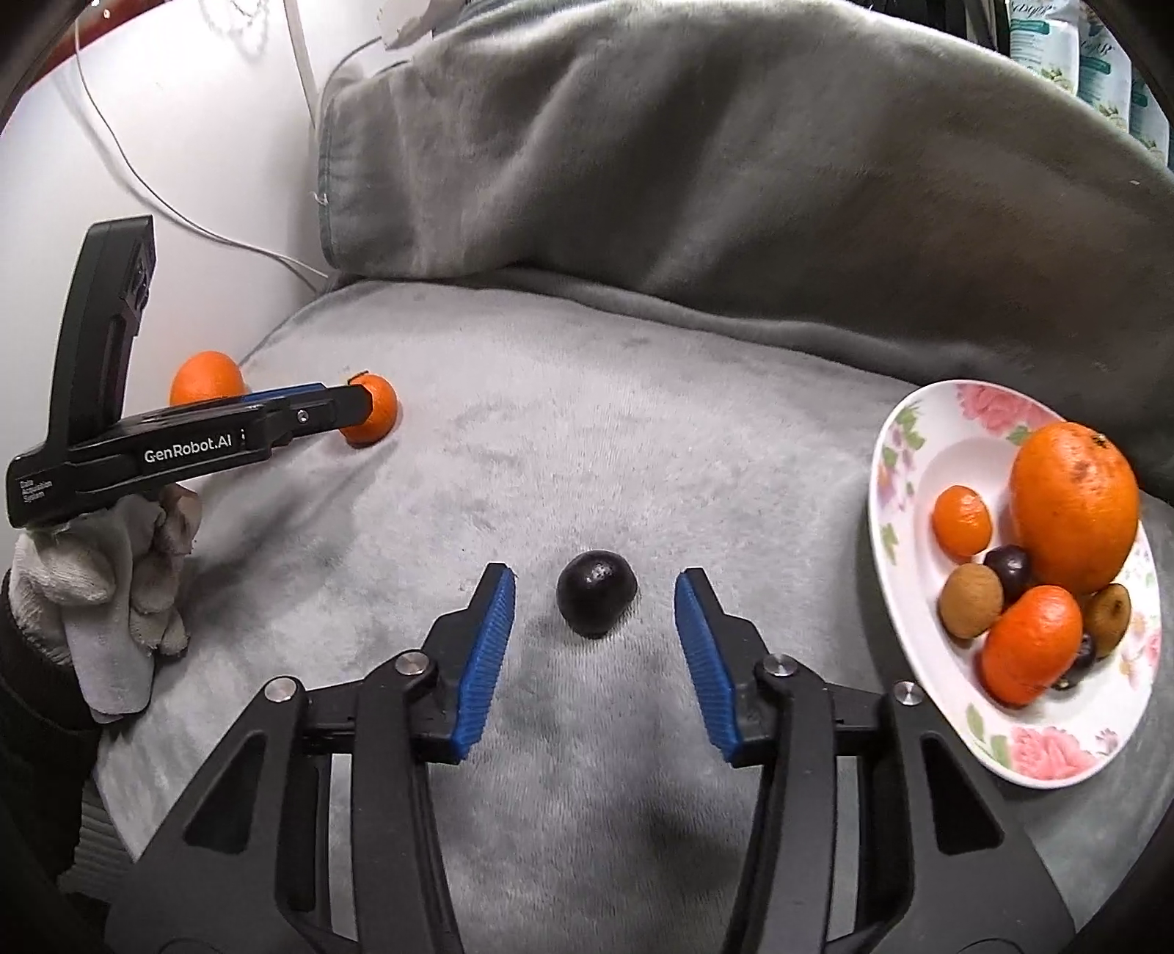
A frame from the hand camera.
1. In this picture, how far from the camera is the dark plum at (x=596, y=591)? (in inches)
5.2 in
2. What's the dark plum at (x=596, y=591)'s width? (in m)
0.027 m
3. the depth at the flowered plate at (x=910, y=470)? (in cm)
13.9 cm
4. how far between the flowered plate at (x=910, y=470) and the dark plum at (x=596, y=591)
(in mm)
124 mm
